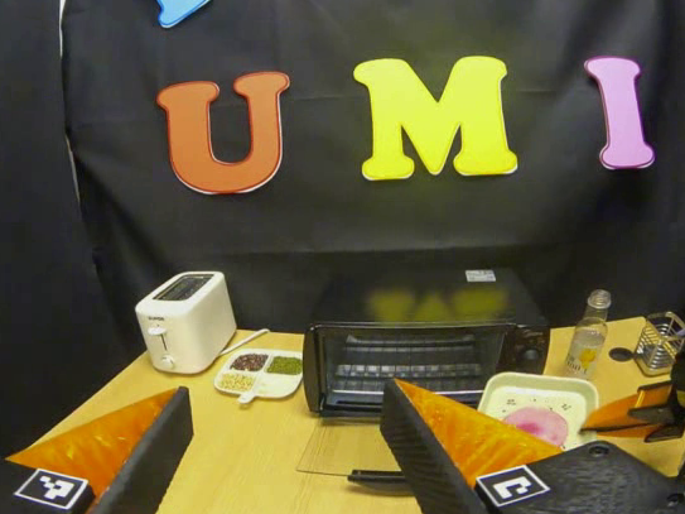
Q1. From the camera, how far is the point at <159, 452>?
A1. ~10.4 centimetres.

Q2. From the camera, how far is the point at <107, 484>?
A2. ~7.3 centimetres.

Q3. From the camera, how far is the point at <449, 219>?
A3. ~79.1 centimetres.

Q4. From the camera, how far is the point at <182, 131>?
A4. ~77.5 centimetres.

